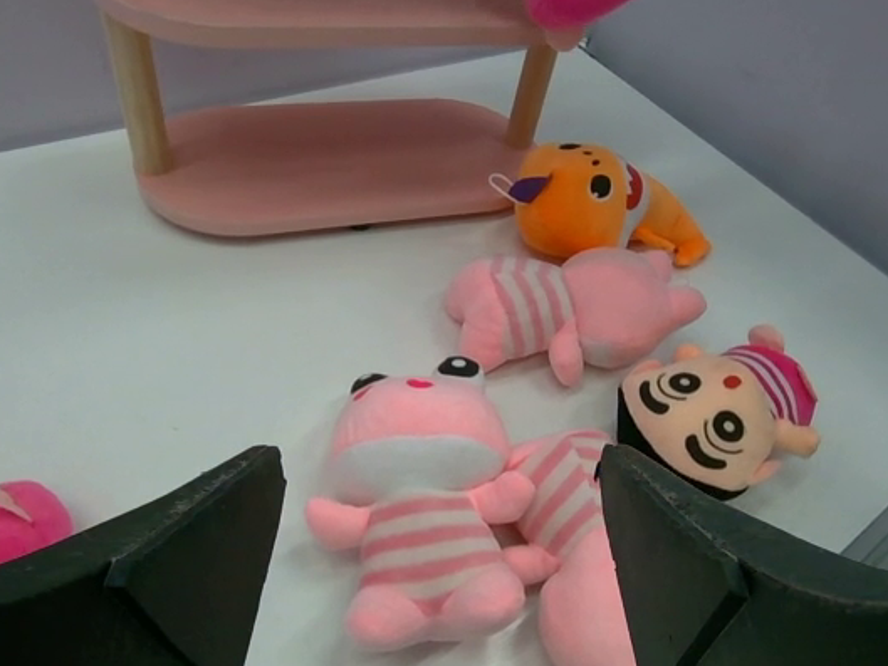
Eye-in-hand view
How far away from the fingertips is the shelf board at 205,9 (cm)? Just the number.
42.1

